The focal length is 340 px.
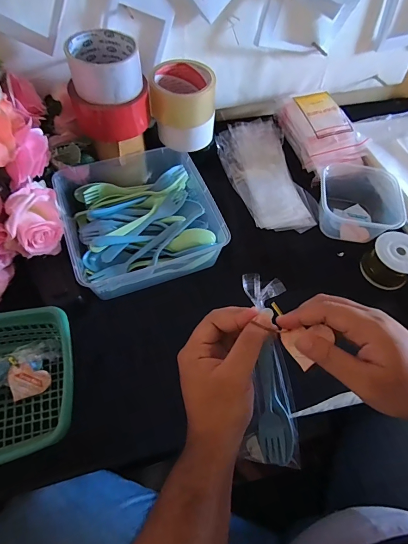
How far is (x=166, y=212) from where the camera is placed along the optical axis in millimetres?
493

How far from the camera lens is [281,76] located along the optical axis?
608mm

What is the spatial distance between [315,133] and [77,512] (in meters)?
0.623

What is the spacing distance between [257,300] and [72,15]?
0.455 metres

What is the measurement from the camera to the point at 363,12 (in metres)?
0.546

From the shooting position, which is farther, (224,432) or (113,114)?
(113,114)

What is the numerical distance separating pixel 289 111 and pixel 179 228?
319mm

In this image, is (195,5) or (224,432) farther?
(195,5)

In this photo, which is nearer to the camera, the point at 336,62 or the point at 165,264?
the point at 165,264

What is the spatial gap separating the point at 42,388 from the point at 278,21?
607 mm

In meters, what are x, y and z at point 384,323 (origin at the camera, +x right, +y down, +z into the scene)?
(0.142, 0.040, 0.267)

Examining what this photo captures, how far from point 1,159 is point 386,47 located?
66.8 cm

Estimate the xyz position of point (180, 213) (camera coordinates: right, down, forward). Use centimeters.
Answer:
(-3.5, -8.6, 49.9)

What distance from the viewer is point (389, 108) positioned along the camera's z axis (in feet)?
2.468

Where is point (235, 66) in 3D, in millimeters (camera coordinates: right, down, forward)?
(53, -347, 574)

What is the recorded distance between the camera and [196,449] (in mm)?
287

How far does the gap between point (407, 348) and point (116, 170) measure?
0.453m

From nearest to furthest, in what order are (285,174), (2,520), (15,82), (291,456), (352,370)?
(352,370), (291,456), (2,520), (15,82), (285,174)

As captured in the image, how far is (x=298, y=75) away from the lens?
0.615 meters

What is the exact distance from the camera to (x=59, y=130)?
0.496 metres

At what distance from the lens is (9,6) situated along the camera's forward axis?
0.418 m

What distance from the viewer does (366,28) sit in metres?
0.577

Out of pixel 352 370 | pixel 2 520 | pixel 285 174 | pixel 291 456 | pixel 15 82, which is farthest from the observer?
pixel 285 174
